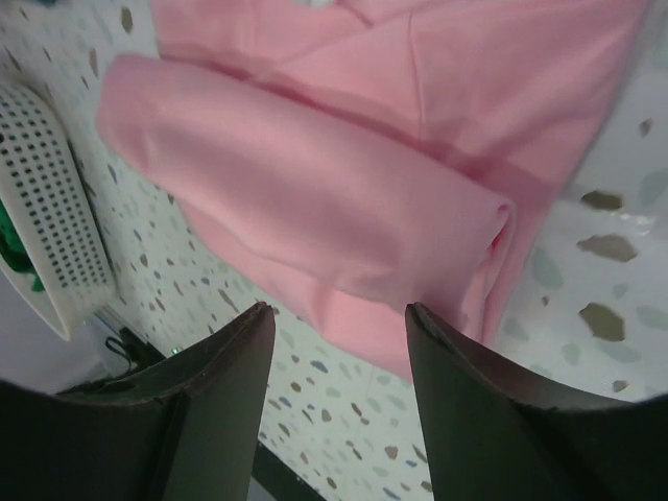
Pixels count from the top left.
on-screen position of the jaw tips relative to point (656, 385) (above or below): above
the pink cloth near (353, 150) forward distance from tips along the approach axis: 6.7 centimetres
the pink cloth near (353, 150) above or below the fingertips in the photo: above
